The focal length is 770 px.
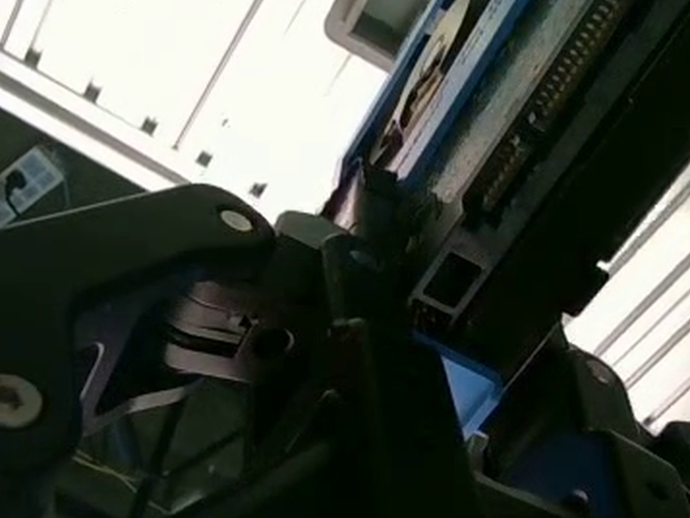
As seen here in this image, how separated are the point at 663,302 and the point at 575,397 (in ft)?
1.55

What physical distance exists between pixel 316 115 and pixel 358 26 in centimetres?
7.5

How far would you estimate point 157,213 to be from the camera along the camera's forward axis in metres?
0.11

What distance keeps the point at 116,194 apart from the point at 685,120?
1.42m

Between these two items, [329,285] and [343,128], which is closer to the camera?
[329,285]

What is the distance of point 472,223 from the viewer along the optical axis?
116mm

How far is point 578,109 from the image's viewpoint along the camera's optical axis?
0.351 ft

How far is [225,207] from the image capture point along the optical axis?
11.7 cm

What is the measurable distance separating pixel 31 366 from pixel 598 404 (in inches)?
3.22

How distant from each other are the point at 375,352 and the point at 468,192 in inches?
1.33

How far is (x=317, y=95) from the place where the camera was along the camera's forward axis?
490mm

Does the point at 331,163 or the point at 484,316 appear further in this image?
the point at 331,163

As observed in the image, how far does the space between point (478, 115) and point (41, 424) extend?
3.40 inches

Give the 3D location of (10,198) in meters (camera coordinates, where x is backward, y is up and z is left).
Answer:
(-1.412, 0.108, 0.599)

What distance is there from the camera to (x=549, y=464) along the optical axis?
113mm

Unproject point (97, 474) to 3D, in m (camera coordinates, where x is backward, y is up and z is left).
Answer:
(-1.639, -0.459, 0.525)

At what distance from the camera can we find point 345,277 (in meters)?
0.11

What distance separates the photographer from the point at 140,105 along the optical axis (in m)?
0.50

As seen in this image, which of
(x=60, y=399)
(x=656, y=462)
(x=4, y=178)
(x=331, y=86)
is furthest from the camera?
(x=4, y=178)

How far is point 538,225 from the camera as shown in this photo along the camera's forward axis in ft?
0.37

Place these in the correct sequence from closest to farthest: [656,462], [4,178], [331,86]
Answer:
[656,462] → [331,86] → [4,178]

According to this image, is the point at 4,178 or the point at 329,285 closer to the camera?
the point at 329,285

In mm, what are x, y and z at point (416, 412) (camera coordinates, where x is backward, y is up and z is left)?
(-88, -18, -8)
